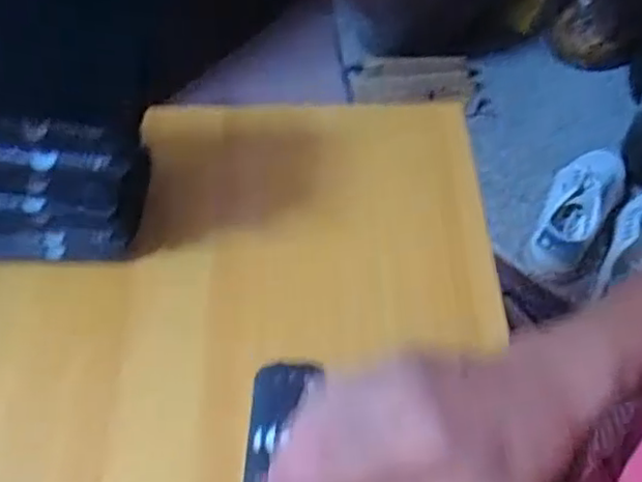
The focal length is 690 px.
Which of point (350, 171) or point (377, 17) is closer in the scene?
point (350, 171)

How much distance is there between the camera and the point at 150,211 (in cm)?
42.2

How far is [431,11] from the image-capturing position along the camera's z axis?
3.657 ft

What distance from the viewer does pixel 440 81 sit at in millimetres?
1094

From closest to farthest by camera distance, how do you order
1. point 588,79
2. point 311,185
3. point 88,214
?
point 88,214
point 311,185
point 588,79

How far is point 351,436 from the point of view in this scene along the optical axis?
0.274 metres

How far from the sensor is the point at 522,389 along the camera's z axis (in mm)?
275

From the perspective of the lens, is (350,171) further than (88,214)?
Yes

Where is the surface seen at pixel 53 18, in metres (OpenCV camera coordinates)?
(-0.483, -0.402, 1.244)

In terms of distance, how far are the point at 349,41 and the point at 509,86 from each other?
0.265 metres

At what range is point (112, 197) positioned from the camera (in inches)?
14.59

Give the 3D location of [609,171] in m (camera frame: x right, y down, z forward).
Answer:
(0.395, -0.095, 0.944)

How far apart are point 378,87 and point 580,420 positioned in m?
0.889

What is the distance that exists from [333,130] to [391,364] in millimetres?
225

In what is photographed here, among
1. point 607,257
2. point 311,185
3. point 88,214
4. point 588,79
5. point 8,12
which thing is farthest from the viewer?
point 8,12

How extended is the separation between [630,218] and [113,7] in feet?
2.998

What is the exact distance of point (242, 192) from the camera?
45.0 centimetres

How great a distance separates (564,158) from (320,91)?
0.423m

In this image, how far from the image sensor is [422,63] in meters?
1.119

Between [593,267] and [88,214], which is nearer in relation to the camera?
[88,214]

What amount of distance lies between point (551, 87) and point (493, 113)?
0.324ft

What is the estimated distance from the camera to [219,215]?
0.439 meters

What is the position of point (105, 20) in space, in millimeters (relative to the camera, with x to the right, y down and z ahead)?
(-392, -400, 1252)
